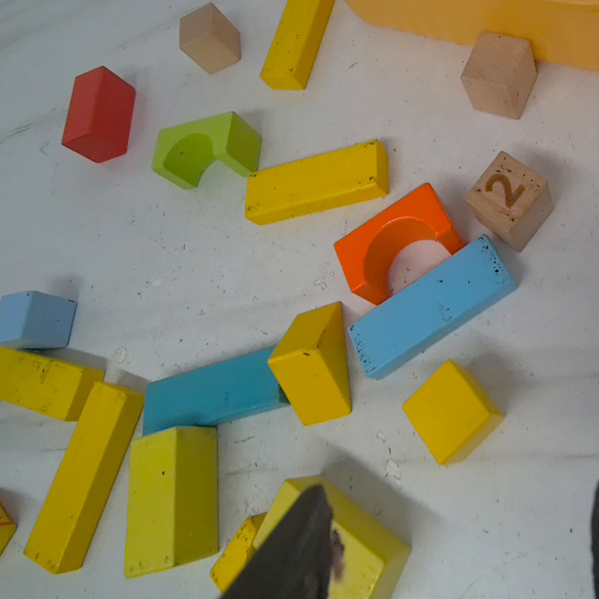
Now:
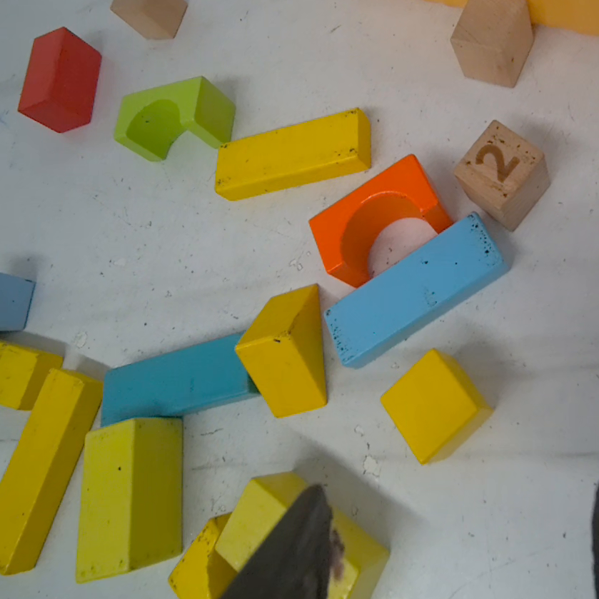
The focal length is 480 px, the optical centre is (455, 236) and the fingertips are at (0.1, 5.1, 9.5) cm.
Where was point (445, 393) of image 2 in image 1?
[460, 401]
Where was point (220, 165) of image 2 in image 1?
[249, 193]
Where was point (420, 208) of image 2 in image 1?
[436, 232]
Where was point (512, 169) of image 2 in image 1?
[519, 196]
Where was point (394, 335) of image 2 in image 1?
[412, 348]
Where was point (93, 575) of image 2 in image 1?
[140, 570]
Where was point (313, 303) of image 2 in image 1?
[338, 320]
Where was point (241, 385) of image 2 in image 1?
[272, 396]
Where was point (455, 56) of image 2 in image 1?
[465, 91]
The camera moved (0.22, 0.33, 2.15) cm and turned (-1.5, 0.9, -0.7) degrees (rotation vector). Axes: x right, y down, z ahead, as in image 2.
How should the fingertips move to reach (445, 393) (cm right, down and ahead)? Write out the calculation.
Match in image 1: (460, 401)
Lens distortion: small
With the camera's turn undone = (460, 401) rotated by (1.5, -0.9, 0.7) degrees = (451, 387)
Disparity in x = 451 − 445 = 6 px, too small to triangulate
Estimated depth ≈ 18.8 cm
Right of the camera ≈ -0.4 cm
Down from the camera ≈ 5.7 cm
Offset = (right, down, depth) − fingertips = (-0.4, 5.7, 18.8) − (0.1, 5.1, 9.5) = (-0.5, 0.6, 9.3) cm
If I closed now, would that point be between the fingertips? no
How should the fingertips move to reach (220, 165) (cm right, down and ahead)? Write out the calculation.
Match in image 1: (249, 193)
Lens distortion: small
With the camera's turn undone = (249, 193) rotated by (1.5, -0.9, 0.7) degrees = (240, 177)
Disparity in x = 240 − 220 = 20 px
Pixels from centre = 240 − 455 = -215 px
Depth = (focal length × move right − pixels from centre × move ahead) / disparity = (480 × 0.22 − (-215) × 2.15) / 20 = (105.6 − (-462.25)) / 20 = 567.85 / 20 = 28.4 cm
Right of the camera ≈ -13.9 cm
Down from the camera ≈ -3.9 cm
Offset = (right, down, depth) − fingertips = (-13.9, -3.9, 28.4) − (0.1, 5.1, 9.5) = (-14.0, -9.0, 18.9) cm
If I closed now, would that point be between the fingertips? no
